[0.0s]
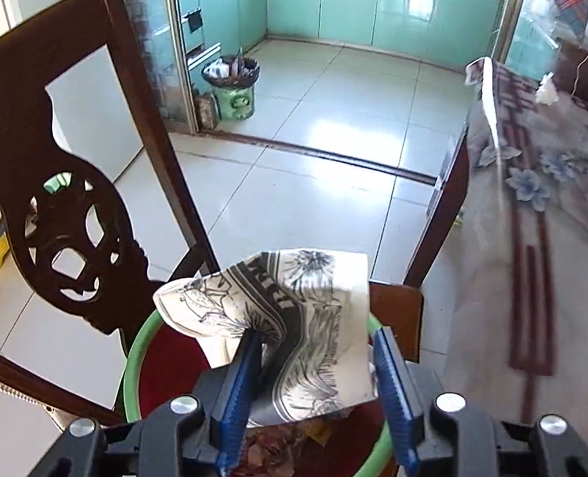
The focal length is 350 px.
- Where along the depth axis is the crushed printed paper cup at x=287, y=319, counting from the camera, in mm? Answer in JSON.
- {"answer_mm": 108}
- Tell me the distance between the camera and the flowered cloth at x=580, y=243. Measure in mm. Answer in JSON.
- {"answer_mm": 271}
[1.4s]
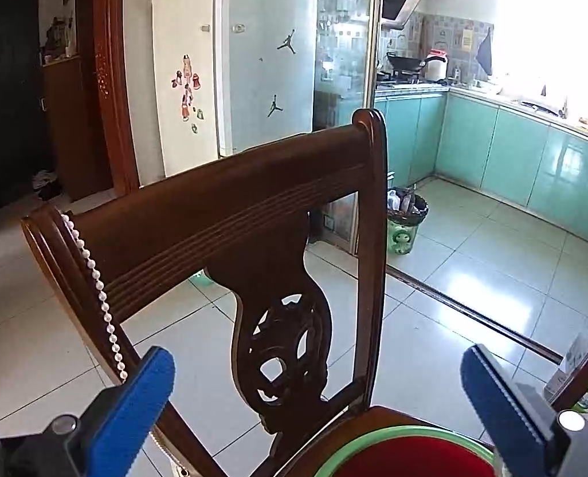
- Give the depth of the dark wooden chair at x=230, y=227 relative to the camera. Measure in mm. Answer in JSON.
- {"answer_mm": 322}
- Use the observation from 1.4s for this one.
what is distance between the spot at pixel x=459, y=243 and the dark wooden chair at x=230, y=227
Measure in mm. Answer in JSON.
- {"answer_mm": 1886}
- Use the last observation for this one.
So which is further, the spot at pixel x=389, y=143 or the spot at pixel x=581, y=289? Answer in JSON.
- {"answer": "spot at pixel x=389, y=143"}
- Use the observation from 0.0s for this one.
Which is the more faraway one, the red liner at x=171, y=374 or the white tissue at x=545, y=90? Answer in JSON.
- {"answer": "white tissue"}
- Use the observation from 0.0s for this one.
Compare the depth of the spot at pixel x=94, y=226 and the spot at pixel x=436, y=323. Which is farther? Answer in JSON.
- {"answer": "spot at pixel x=436, y=323"}
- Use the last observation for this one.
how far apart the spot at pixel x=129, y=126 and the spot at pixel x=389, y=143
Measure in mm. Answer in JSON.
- {"answer_mm": 1493}
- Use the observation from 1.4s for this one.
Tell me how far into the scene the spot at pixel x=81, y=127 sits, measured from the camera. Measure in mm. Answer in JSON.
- {"answer_mm": 2197}
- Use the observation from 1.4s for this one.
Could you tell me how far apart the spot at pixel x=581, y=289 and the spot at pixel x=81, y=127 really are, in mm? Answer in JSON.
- {"answer_mm": 3485}
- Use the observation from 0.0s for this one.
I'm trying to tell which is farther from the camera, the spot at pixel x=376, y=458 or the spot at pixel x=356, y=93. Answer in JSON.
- {"answer": "spot at pixel x=356, y=93"}
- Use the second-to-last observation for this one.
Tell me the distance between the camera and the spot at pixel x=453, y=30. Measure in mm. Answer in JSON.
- {"answer_mm": 1972}
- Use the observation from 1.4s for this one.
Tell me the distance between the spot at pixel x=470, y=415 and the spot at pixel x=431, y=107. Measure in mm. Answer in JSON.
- {"answer_mm": 2059}
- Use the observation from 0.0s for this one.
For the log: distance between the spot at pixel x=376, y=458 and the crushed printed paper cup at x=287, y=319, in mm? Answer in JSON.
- {"answer_mm": 191}
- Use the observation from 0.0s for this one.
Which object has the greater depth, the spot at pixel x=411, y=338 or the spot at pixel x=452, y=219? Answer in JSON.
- {"answer": "spot at pixel x=452, y=219"}
